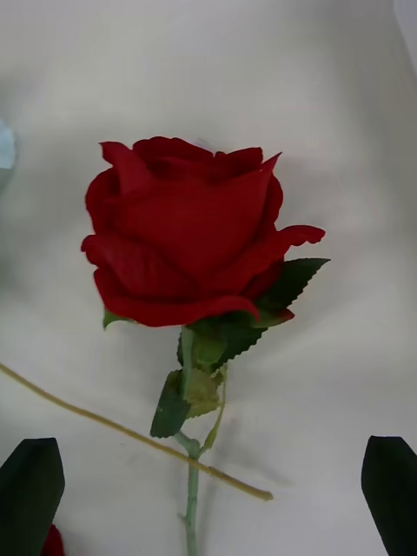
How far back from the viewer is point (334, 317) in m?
0.158

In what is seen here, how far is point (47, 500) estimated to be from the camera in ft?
0.298

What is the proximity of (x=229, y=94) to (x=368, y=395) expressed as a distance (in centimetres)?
15.3

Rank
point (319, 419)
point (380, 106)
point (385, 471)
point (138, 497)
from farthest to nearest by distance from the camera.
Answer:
point (138, 497) > point (319, 419) > point (380, 106) > point (385, 471)

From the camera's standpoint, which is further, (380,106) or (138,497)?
(138,497)

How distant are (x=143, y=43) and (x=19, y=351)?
18.3 cm

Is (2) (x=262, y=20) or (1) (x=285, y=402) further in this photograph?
(1) (x=285, y=402)

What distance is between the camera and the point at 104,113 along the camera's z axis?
15.9 centimetres

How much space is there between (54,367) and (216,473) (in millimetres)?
115

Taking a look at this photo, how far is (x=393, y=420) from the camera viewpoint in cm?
16.5

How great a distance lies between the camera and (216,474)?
0.198 m

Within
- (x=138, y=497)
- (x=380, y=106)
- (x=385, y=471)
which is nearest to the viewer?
(x=385, y=471)

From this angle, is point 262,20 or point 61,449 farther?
point 61,449

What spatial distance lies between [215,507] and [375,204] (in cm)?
19.3

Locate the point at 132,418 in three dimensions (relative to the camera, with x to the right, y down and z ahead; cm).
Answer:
(-4.3, 8.3, 20.2)

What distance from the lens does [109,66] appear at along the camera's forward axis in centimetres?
15.3

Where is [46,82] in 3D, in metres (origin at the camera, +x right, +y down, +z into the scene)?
(-0.075, -0.094, 0.161)

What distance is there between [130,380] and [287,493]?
0.359 ft

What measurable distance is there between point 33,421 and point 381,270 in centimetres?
22.6

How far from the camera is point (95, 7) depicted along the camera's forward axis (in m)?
0.148

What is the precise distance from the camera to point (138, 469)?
0.695 ft

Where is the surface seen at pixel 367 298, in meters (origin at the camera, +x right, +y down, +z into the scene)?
(0.074, 0.009, 0.153)

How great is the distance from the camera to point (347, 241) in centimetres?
14.9
